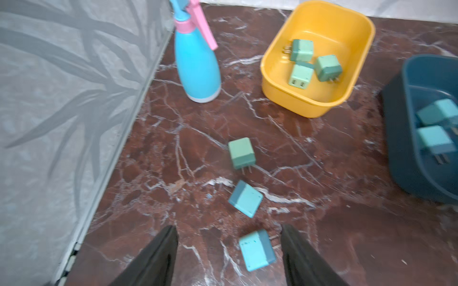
measured distance the yellow bin seen at x=341, y=31 to the smooth light-blue bottle seen at x=198, y=68: 34.6 centimetres.
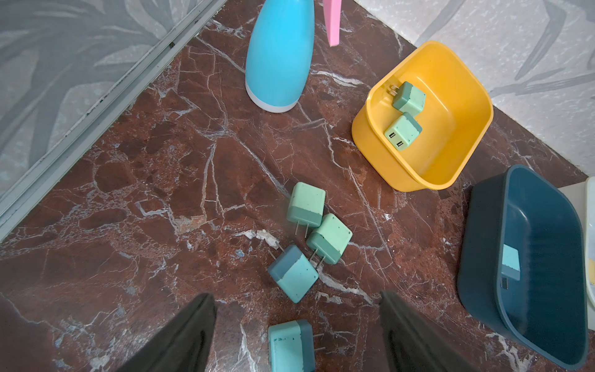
measured distance the sage green plug seen at x=306, y=202 to the teal plug seen at x=329, y=238: 4.9 centimetres.
